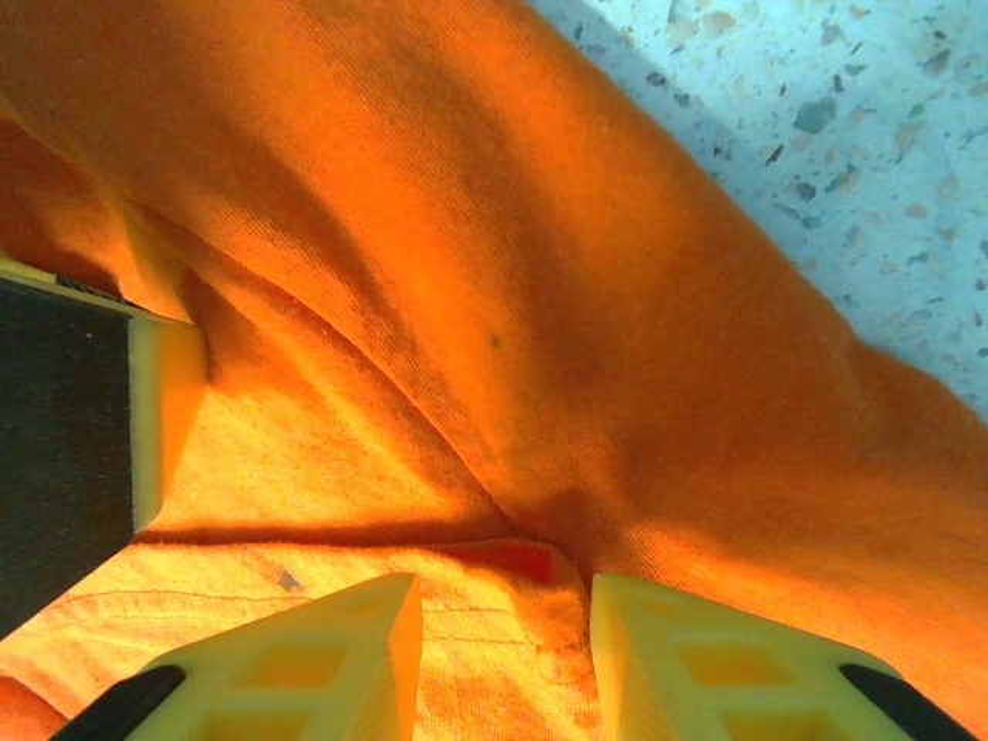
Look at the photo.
Prompt: Relative to my fingertips, how far to the side is the orange cloth seen at (516, 366)?
Response: 0.002 metres to the right

Prompt: What's the vertical misalignment between the gripper heading and the orange cloth seen at (516, 366), seen in the wrist cam?
Response: 0.030 metres up

Prompt: how much further forward from fingertips to the orange cloth seen at (516, 366)
Response: 0.022 metres

